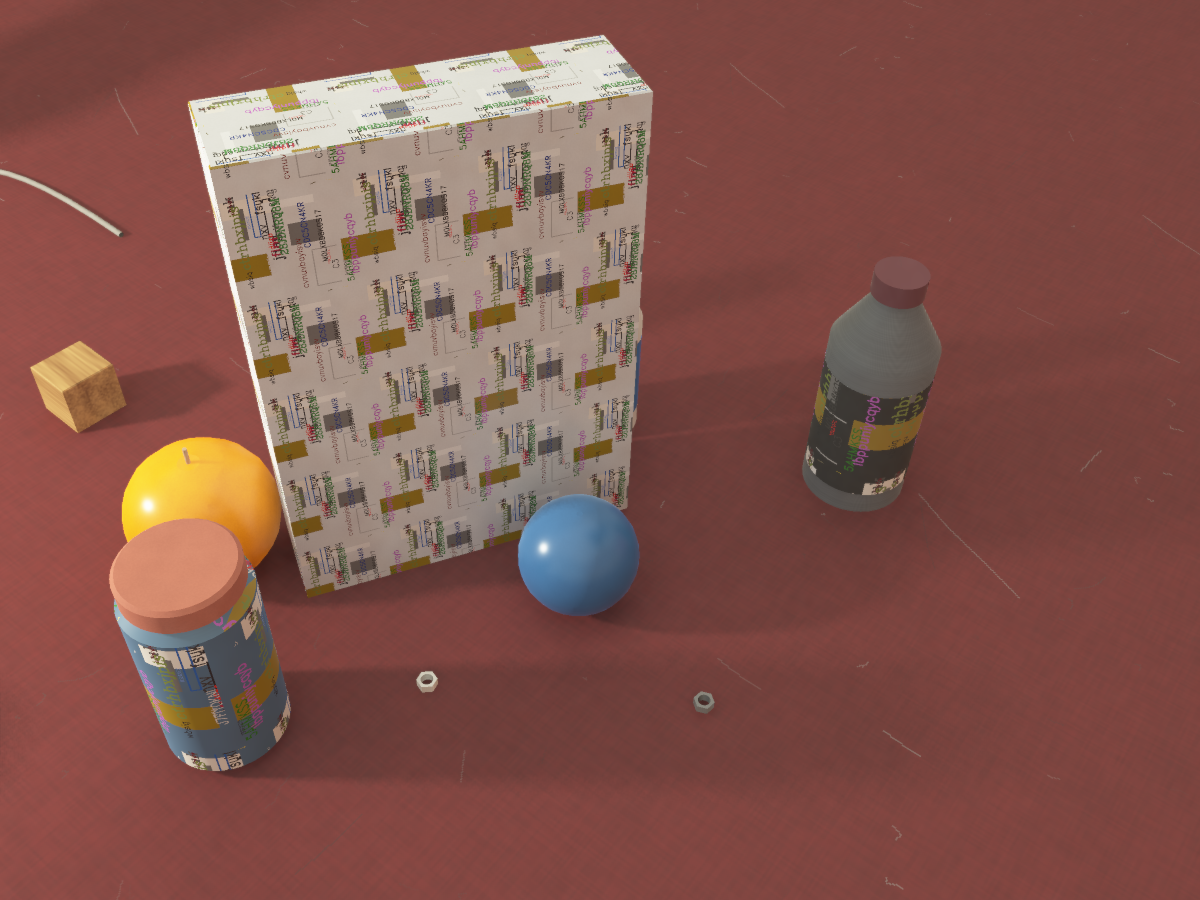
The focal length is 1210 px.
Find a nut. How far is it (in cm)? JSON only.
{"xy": [706, 698], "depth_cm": 63.5}
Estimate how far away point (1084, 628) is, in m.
0.678
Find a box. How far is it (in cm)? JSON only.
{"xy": [436, 294], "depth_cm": 56.9}
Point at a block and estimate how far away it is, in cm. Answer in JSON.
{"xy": [78, 386], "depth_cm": 74.9}
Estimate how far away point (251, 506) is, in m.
0.647
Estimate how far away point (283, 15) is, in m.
1.193
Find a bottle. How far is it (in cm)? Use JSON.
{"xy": [873, 391], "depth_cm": 67.0}
